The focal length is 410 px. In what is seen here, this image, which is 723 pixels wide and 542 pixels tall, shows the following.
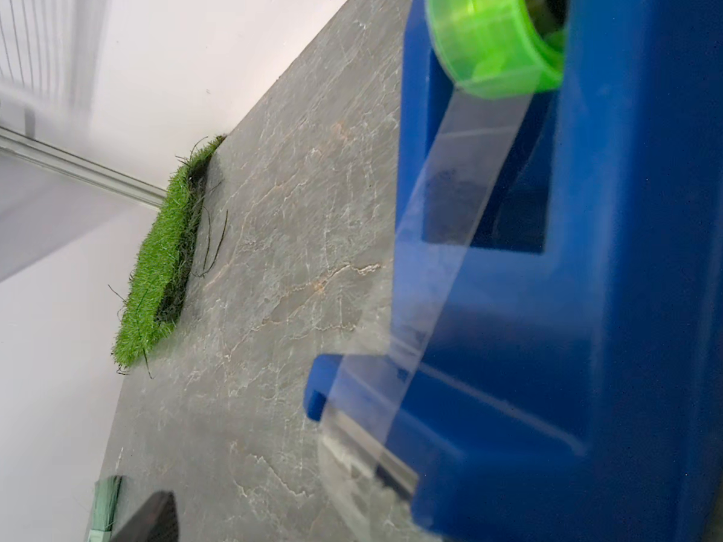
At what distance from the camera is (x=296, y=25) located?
1.184ft

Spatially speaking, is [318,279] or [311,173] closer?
[318,279]

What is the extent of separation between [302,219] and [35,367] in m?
0.68

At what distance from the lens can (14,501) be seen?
1.905 ft

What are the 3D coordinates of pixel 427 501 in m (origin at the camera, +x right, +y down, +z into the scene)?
(0.009, 0.030, 0.057)

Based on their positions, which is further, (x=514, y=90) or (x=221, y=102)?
(x=221, y=102)

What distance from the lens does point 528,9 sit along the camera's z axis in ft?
0.23

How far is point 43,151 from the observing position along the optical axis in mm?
673

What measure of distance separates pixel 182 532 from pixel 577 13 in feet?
1.20

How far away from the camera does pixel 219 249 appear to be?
403 mm

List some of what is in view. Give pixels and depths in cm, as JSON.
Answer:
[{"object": "green roll", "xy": [496, 15], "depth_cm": 7.1}]

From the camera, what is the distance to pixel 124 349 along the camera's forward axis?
24.08 inches

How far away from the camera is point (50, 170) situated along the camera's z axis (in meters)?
0.67

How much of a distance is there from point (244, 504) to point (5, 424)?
0.65m

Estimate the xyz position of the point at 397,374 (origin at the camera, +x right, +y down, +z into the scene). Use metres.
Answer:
(0.006, 0.017, 0.071)

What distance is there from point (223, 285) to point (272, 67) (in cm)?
21.5

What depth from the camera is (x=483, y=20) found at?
0.236 ft

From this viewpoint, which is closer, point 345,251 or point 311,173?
point 345,251
